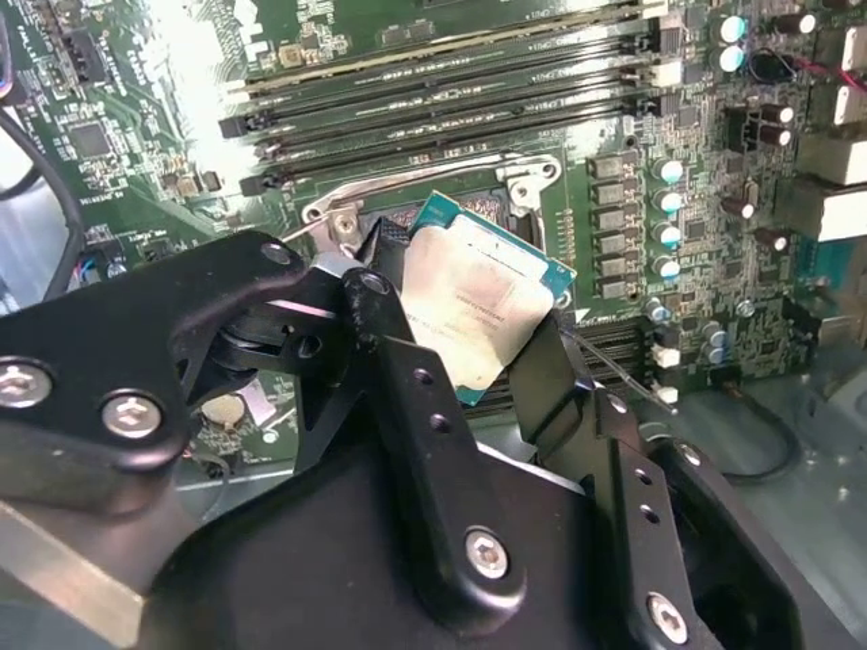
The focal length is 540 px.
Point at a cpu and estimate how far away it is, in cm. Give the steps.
Location: (477, 305)
Edges: (406, 266), (526, 341)
Size in pixels = sqrt((526 - 406)^2 + (341 - 266)^2) = 142 px
Actual size: about 4.1 cm
Depth = focal length * actual size / size in pixels = 540 * 4.1 / 142 = 15.6 cm
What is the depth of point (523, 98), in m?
0.20
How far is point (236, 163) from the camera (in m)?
0.21
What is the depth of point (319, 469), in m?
0.07
